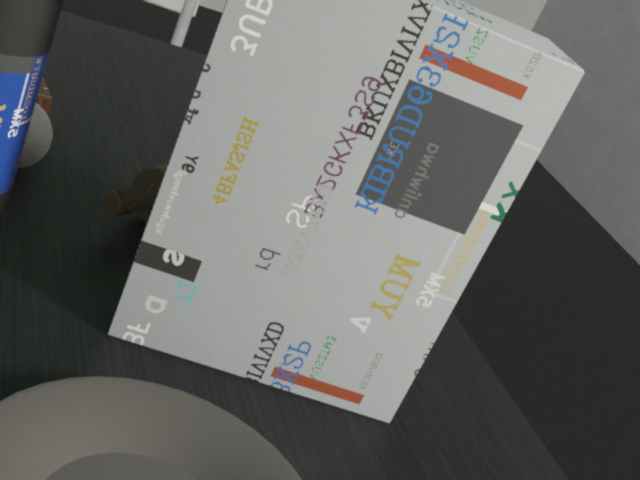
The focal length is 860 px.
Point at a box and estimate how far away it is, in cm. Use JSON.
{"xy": [339, 190], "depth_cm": 40.0}
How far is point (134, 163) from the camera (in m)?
0.618
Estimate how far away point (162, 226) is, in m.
0.405
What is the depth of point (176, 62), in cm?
86.3
